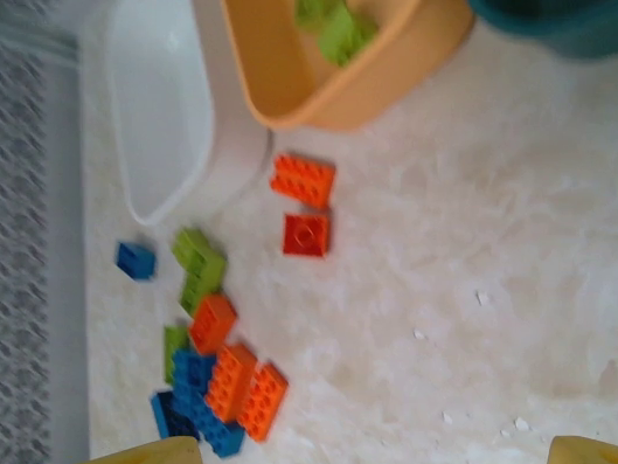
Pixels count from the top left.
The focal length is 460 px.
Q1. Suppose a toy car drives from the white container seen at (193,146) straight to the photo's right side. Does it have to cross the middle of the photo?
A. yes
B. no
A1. A

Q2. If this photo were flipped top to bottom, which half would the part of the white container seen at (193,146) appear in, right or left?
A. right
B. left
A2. B

